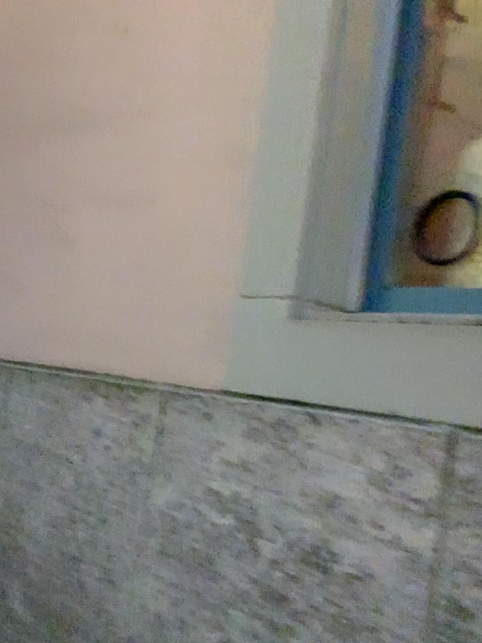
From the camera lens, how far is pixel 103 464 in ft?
4.92

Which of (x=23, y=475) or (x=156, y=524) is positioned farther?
(x=23, y=475)

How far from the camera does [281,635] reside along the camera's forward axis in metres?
1.12

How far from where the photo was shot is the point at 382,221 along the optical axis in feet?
4.40

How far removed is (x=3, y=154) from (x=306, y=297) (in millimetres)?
1225

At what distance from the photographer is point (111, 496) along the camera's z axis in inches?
57.8

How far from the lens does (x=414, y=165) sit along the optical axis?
1.36 meters

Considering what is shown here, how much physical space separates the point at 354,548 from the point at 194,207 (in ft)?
2.43

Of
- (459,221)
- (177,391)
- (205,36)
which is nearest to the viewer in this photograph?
(459,221)

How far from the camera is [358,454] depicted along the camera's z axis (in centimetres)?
108

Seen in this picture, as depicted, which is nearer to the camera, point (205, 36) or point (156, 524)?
point (156, 524)

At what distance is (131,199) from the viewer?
63.8 inches

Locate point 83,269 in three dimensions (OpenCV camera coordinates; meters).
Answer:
(-0.37, -0.12, 1.72)

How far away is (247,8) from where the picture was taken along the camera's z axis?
1.45 metres

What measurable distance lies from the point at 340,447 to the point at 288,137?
57 cm

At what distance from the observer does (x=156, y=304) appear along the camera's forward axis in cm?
151

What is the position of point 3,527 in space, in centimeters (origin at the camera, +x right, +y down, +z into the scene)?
(-57, 49, 174)

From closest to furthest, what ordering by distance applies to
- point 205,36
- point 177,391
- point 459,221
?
point 459,221, point 177,391, point 205,36

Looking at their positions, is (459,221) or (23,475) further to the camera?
(23,475)

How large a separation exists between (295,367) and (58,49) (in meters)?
1.22

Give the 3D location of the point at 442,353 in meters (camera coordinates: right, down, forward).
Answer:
(0.28, 0.04, 1.03)

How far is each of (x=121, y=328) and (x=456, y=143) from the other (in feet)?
2.51

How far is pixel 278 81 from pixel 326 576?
0.86 metres
